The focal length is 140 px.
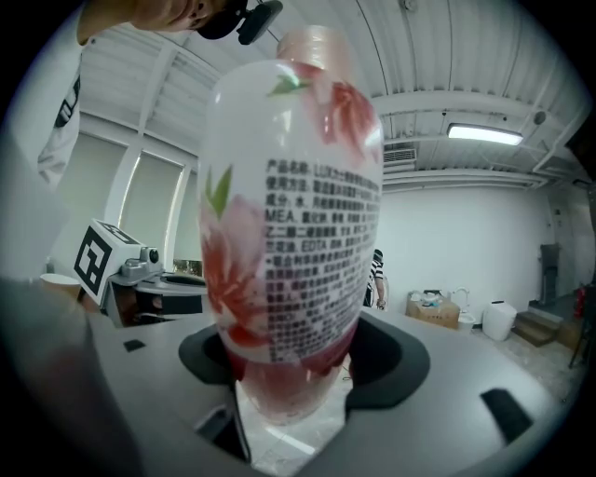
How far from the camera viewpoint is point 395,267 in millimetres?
2263

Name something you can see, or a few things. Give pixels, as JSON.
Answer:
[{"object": "bottle", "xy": [289, 215]}]

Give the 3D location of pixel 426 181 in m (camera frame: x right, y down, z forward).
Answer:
(2.143, -0.958, 1.812)

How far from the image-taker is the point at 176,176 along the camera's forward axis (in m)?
1.991

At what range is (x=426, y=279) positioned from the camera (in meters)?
1.925

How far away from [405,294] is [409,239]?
1.000m

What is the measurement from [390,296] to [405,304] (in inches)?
12.26

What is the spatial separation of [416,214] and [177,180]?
448.5cm

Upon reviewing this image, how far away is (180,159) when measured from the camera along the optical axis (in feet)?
6.202

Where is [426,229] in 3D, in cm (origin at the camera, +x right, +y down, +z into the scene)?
(228.9, -14.3, 201.8)

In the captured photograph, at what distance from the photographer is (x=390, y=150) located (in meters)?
1.756

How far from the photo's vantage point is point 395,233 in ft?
7.692

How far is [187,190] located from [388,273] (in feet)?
13.450

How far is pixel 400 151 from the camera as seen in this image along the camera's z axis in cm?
164.9

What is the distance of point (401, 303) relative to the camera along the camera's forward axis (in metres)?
2.090
